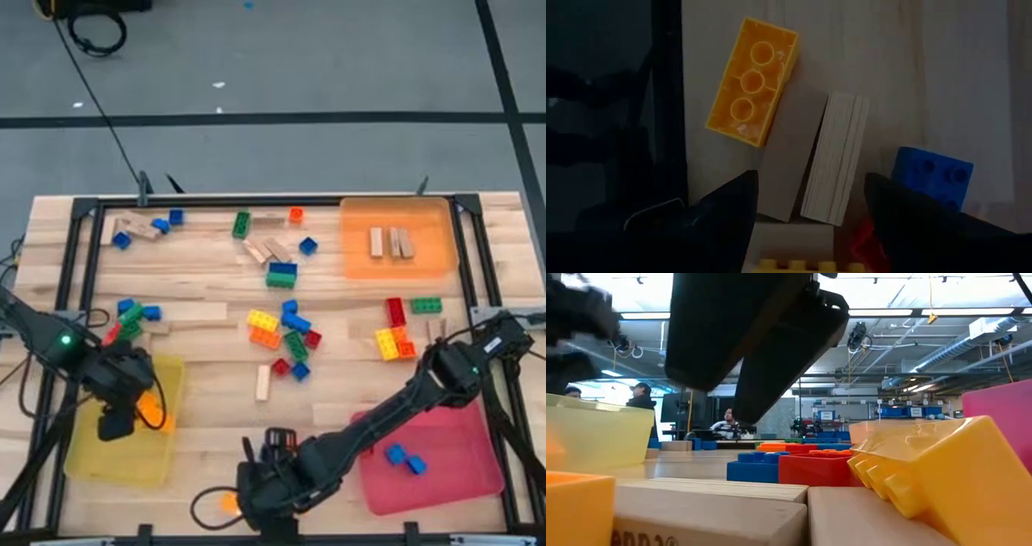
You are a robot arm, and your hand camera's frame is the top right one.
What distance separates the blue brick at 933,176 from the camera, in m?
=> 0.122 metres.
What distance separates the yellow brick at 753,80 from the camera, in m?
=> 0.133 metres.
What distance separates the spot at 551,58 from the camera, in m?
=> 0.168 metres.
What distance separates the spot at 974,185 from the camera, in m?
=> 0.141 metres.
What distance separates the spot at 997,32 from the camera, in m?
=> 0.139 metres.
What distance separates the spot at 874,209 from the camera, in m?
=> 0.096 metres.
